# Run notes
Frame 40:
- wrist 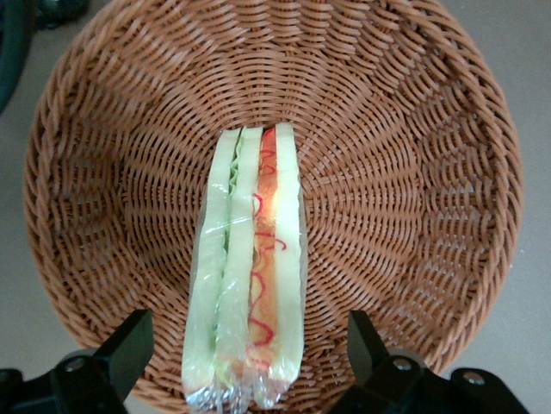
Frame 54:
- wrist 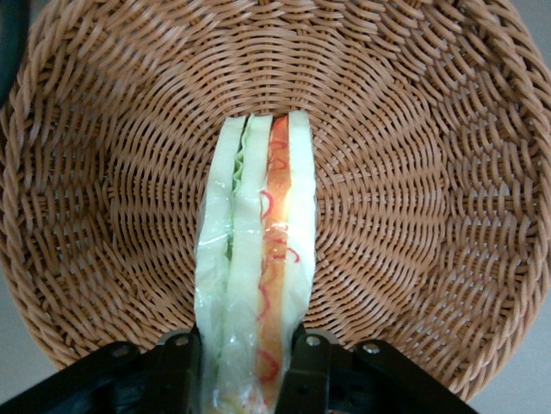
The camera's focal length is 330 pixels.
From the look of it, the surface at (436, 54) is 7.0 in from the camera.
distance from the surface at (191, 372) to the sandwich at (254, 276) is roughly 1.6 in
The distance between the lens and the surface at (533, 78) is 6.2 in.
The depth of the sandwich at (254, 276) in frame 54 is 5.1 in.
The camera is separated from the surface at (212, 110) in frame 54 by 7.9 in.
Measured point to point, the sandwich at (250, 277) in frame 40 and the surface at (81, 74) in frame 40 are 5.8 in apart.
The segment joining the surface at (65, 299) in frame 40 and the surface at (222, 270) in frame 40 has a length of 4.6 in.
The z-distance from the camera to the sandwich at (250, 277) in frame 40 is 6.0 in.
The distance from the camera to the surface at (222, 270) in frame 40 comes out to 6.0 in.
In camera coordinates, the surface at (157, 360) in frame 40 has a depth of 8.8 in.
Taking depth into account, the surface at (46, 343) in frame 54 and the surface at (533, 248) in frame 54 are 10.3 in apart.
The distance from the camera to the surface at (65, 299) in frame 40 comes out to 7.9 in.
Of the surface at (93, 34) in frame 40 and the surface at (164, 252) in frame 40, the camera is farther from the surface at (164, 252) in frame 40.
